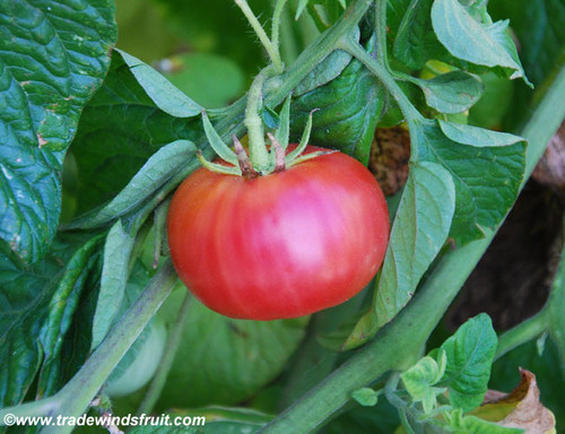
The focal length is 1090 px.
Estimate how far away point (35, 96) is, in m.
0.371
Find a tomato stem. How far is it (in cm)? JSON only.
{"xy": [257, 123], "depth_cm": 36.6}
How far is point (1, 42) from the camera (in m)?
0.362
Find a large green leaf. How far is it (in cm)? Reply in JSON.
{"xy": [410, 244], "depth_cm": 38.4}
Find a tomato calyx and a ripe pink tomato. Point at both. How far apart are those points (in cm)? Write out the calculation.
Tomato calyx: at (258, 140), depth ≈ 36.2 cm
Ripe pink tomato: at (279, 236), depth ≈ 34.9 cm
Difference in the image plane ≈ 3.2 cm
Depth difference = 36.2 − 34.9 = 1.3 cm
Total distance = √(difference in the image plane² + depth difference²) = √(3.2² + 1.3²) = 3.5 cm
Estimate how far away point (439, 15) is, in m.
0.373
